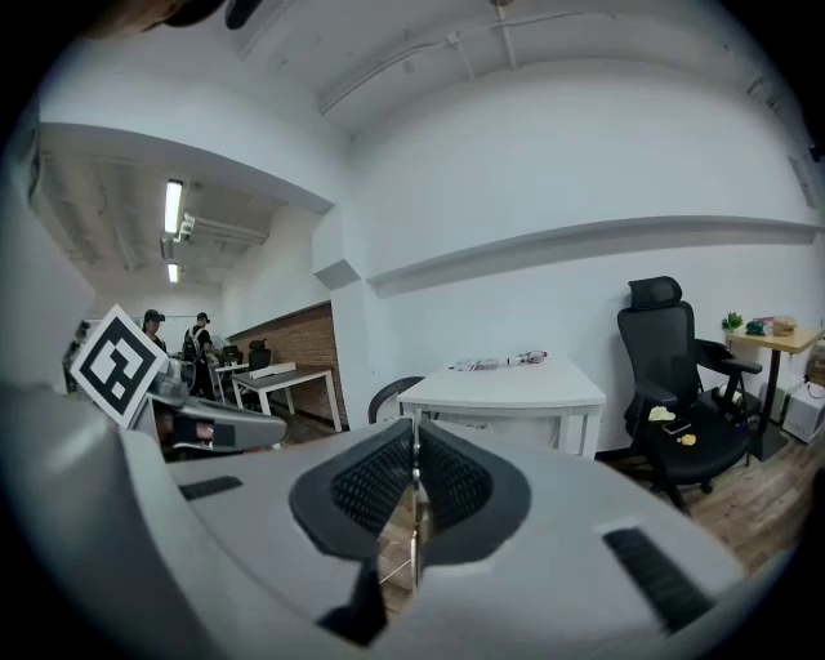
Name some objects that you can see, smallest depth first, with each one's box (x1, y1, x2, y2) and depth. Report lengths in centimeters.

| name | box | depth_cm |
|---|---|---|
| white desk | [398, 357, 606, 459] | 63.8 |
| white desk | [232, 367, 342, 432] | 138.7 |
| black office chair | [367, 376, 423, 424] | 146.8 |
| black office chair | [241, 339, 271, 410] | 237.2 |

